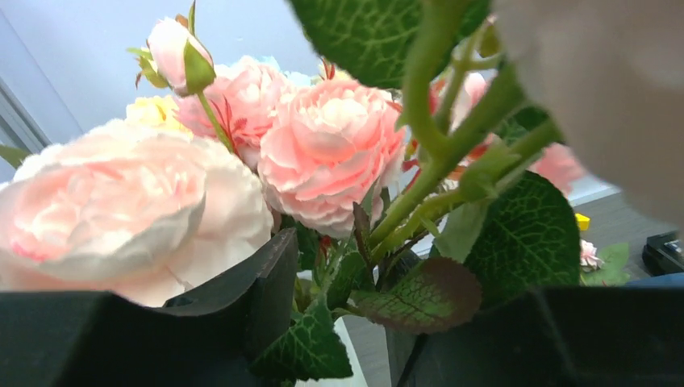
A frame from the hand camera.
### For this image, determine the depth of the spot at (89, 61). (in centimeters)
Approx. 41.7 cm

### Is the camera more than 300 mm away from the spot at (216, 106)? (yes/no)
No

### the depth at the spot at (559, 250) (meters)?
Approx. 0.079 m

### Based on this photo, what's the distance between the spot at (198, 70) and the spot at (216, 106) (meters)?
Approx. 0.029 m

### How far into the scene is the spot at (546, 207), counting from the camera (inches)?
Approx. 3.2 in

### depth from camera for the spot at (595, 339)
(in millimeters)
Approx. 31 mm

